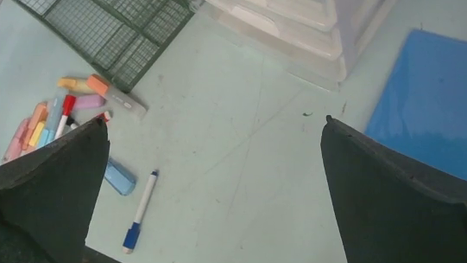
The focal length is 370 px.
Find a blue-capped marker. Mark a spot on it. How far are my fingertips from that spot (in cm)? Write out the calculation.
Where the fingertips would meet: pixel (214, 124), depth ≈ 14.9 cm
Blue-capped marker: pixel (132, 235), depth ≈ 49.7 cm
Forward = object depth - fingertip depth = 49.7 - 14.9 = 34.8 cm
Right of the fingertips ≈ -11.3 cm
Down from the fingertips ≈ 18.8 cm
Total distance = √(forward² + right² + down²) = √(34.8² + (-11.3)² + 18.8²) = 41.1 cm
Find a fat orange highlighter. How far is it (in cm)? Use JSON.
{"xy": [99, 84], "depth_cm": 59.5}
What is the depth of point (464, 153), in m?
0.390
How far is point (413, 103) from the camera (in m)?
0.431
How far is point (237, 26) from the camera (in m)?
0.561
